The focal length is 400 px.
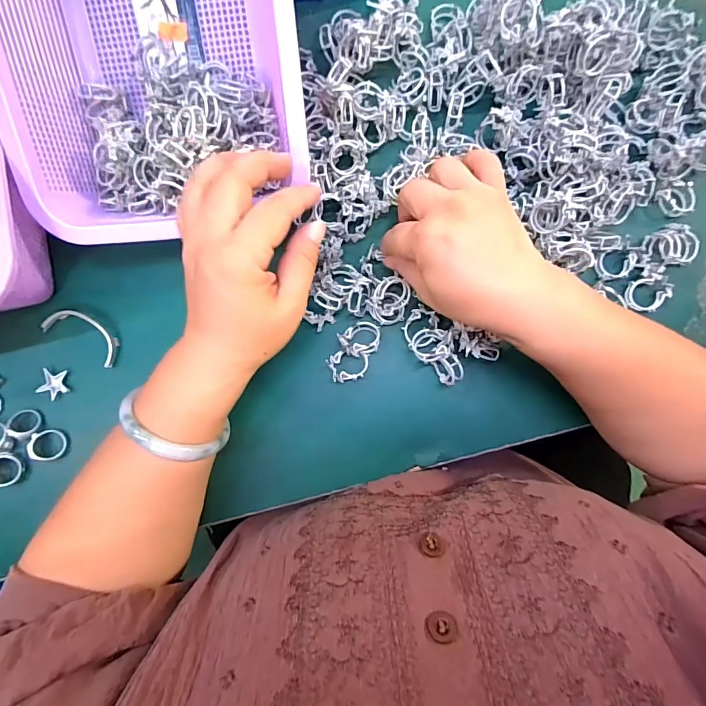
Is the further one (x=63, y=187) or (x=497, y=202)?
(x=63, y=187)

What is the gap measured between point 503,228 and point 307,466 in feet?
0.734

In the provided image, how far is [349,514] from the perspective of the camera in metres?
0.240

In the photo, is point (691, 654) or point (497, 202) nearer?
point (691, 654)

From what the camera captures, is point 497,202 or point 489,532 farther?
point 497,202

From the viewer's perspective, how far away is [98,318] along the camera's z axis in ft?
1.041

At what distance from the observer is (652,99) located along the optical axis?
1.006 ft

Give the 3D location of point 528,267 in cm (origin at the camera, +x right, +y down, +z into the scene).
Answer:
(10.1, -4.9, 23.2)

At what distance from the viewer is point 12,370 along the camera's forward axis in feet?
1.047

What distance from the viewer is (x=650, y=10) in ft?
1.008

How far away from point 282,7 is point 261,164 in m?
0.097

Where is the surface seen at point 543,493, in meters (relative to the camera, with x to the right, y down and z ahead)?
(0.113, 0.084, 0.240)

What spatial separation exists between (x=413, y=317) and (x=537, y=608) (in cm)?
19.4

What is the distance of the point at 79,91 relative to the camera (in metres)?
0.297

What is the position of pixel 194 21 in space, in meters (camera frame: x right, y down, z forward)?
(-0.115, -0.241, 0.293)

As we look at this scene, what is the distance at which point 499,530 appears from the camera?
0.213 m

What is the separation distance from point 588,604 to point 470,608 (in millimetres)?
51

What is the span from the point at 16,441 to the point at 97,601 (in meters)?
0.162

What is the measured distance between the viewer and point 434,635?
17.9 centimetres

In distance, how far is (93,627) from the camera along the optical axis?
0.678 feet

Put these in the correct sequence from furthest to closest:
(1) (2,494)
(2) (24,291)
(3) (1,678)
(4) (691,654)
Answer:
(1) (2,494) > (2) (24,291) > (3) (1,678) > (4) (691,654)

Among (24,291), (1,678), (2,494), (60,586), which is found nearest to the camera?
(1,678)

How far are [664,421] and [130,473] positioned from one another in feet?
1.064
